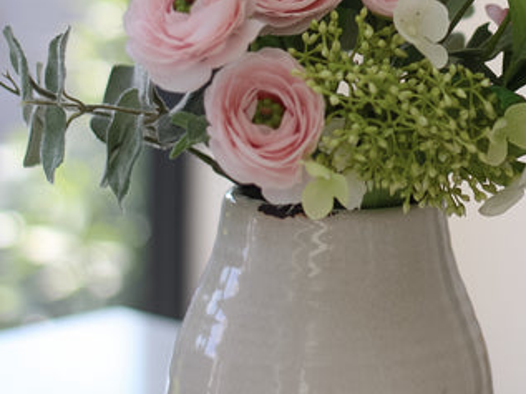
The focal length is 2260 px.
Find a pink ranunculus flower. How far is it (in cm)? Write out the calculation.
Location: (263, 118)
Endpoints: (258, 52), (269, 190)
Apparent size = √((269 − 258)² + (190 − 52)²) = 138 px
True size ≈ 5.8 cm
Distance = focal length × true size / apparent size = 2260 × 5.8 / 138 = 95.0 cm
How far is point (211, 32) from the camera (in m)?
0.93
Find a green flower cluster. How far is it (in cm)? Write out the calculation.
Location: (404, 118)
Endpoints: (302, 40), (496, 190)
Apparent size = √((496 − 302)² + (190 − 40)²) = 245 px
True size ≈ 10.3 cm
Distance = focal length × true size / apparent size = 2260 × 10.3 / 245 = 95.0 cm
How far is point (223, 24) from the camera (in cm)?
93.1
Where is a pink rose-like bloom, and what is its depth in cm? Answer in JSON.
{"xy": [189, 20], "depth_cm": 93.6}
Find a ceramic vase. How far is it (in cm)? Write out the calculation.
Location: (331, 351)
Endpoints: (175, 351), (483, 348)
Apparent size = √((483 − 175)² + (351 − 348)²) = 308 px
True size ≈ 13.6 cm
Distance = focal length × true size / apparent size = 2260 × 13.6 / 308 = 99.8 cm
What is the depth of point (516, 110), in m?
0.96
